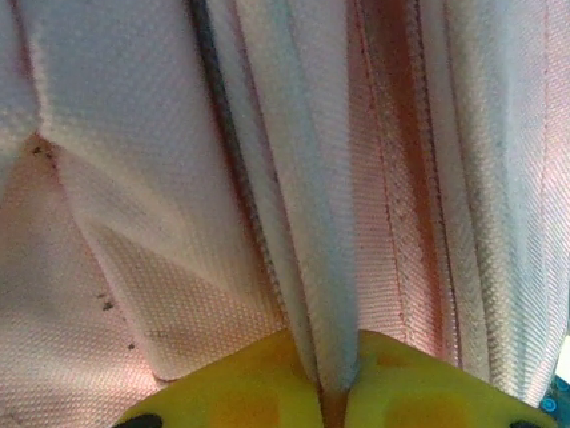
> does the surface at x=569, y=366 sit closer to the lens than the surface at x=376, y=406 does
no
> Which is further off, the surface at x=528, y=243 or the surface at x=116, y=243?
the surface at x=528, y=243
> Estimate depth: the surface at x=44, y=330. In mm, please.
88 millimeters
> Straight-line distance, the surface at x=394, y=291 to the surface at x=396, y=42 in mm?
51 millimeters
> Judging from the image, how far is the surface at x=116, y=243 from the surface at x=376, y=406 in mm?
46 millimeters
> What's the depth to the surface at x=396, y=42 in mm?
89 millimeters
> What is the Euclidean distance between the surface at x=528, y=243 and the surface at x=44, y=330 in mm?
92 millimeters
